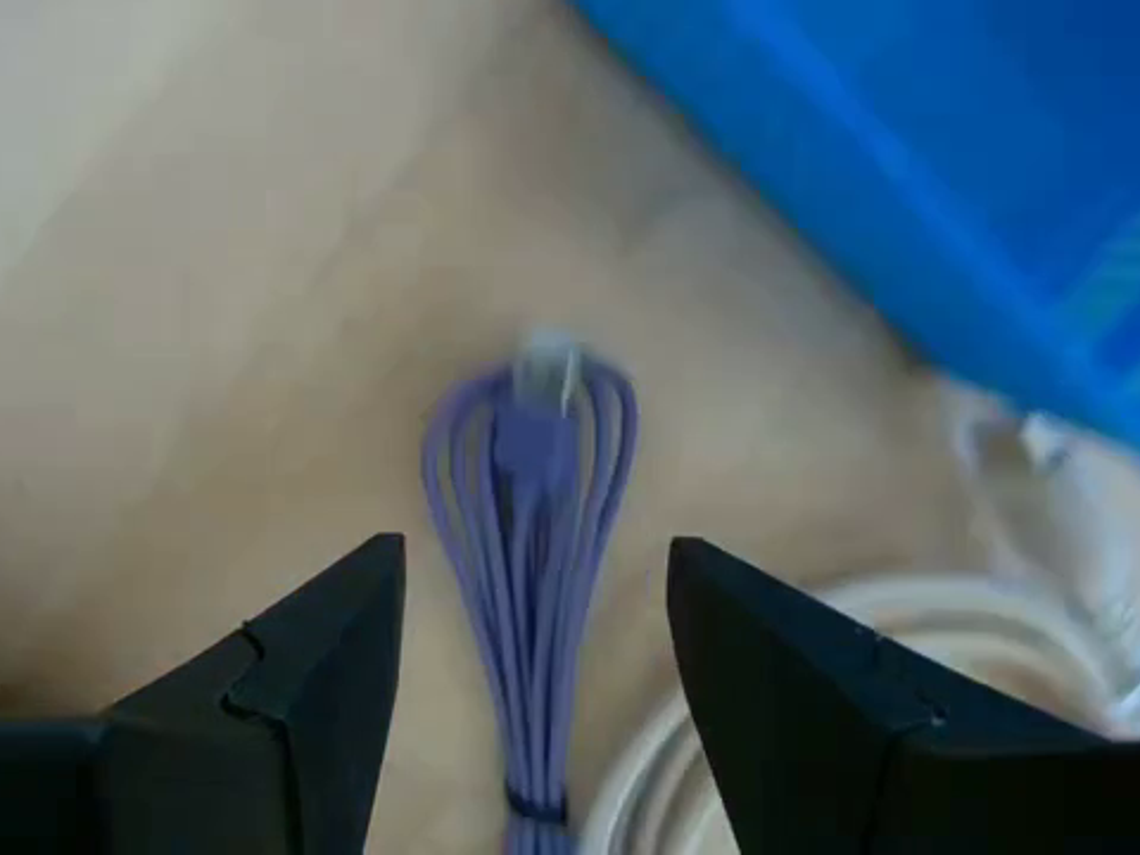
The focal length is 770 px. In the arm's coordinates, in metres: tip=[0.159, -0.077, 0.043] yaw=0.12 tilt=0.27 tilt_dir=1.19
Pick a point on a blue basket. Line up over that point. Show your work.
Blue basket: pixel (970, 134)
Spot straight below the gripper: (479, 497)
Gap right in the picture ≈ 0.107 m
Gap up in the picture ≈ 0.077 m
Picture right, in the arm's axes = (cos(yaw), sin(yaw)) = (cos(0.12), sin(0.12)) = (0.993, 0.120)
Picture up, in the arm's axes = (-sin(yaw), cos(yaw)) = (-0.120, 0.993)
Move = gap right × picture right + gap up × picture up = 0.107 × (0.993, 0.120) + 0.077 × (-0.120, 0.993) = (0.097, 0.089) m
New position = tip + move = (0.159, -0.077) + (0.097, 0.089) = (0.256, 0.012) m
Distance to move = √(0.097² + 0.089²) = 0.132 m
Lined up already (within 0.02 m)? 0.132 ≥ 0.02, so no
